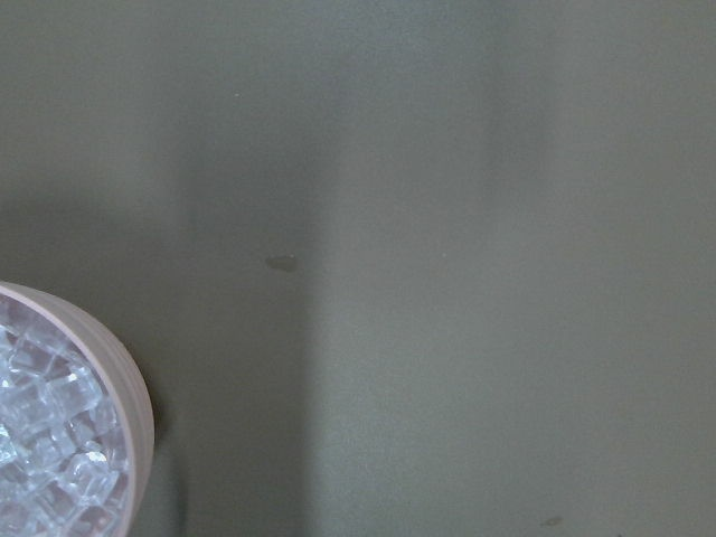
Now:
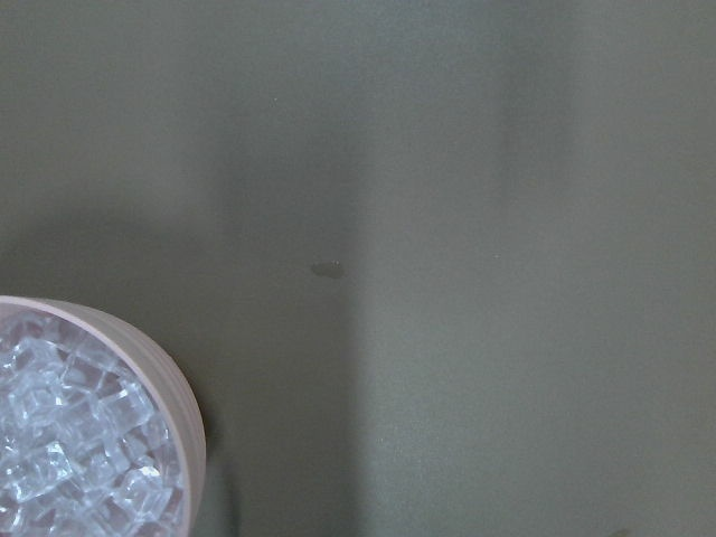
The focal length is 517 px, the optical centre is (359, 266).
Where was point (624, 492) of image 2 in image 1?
[557, 482]
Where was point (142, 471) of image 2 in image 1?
[89, 456]
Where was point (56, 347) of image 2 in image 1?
[5, 330]
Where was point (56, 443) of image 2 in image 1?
[1, 426]
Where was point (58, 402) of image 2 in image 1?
[5, 384]
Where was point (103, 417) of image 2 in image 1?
[50, 401]
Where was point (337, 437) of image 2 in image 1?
[286, 427]
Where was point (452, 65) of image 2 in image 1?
[407, 72]
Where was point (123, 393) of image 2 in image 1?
[72, 377]
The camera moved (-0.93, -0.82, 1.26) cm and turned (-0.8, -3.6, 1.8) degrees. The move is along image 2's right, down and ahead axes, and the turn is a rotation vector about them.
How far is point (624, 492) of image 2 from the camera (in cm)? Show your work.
In image 1: (557, 482)
Lens distortion: small
Without the rotation = (557, 482) rotated by (0.8, 3.6, -1.8) degrees = (601, 472)
Parallax in x = 601 - 624 = -23 px
Pixels from centre = 601 - 359 = 242 px
Depth = (focal length * move right - pixels from centre * move ahead) / parallax = (517 * (-0.93) - 242 * 1.26) / (-23) = (-480.81 - 304.92) / (-23) = -785.73 / (-23) = 34.2 cm
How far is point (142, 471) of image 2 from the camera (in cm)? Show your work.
In image 1: (89, 456)
Lens distortion: small
Without the rotation = (89, 456) rotated by (0.8, 3.6, -1.8) degrees = (136, 450)
Parallax in y = 450 - 471 = -21 px
Pixels from centre = 450 - 266 = 184 px
Depth = (focal length * move down - pixels from centre * move ahead) / parallax = (517 * (-0.82) - 184 * 1.26) / (-21) = (-423.94 - 231.84) / (-21) = -655.78 / (-21) = 31.2 cm
